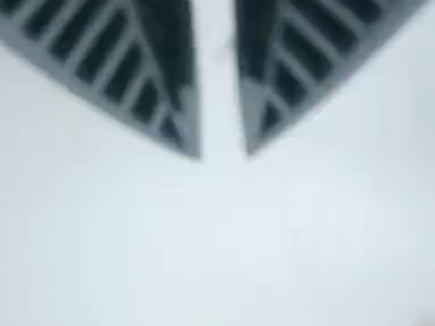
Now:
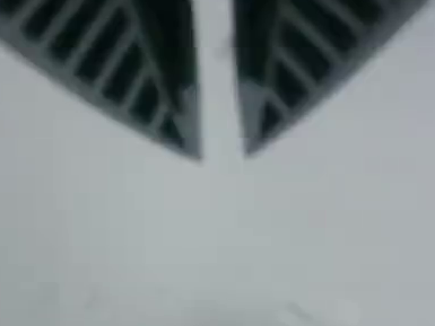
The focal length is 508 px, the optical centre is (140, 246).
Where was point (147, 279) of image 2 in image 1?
out of view
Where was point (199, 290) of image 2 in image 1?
out of view
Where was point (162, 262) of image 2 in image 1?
out of view
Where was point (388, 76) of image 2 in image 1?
out of view
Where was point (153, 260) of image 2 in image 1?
out of view
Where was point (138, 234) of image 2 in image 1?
out of view
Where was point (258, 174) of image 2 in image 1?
out of view
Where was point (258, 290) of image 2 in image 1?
out of view
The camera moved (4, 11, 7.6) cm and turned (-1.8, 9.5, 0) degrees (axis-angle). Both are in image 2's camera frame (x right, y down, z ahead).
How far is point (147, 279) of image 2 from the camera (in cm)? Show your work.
Same point in image 1: out of view, so can't triangulate
Depth: about 23.3 cm
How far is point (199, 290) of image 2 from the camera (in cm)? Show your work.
Same point in image 1: out of view, so can't triangulate
Depth: about 23.2 cm
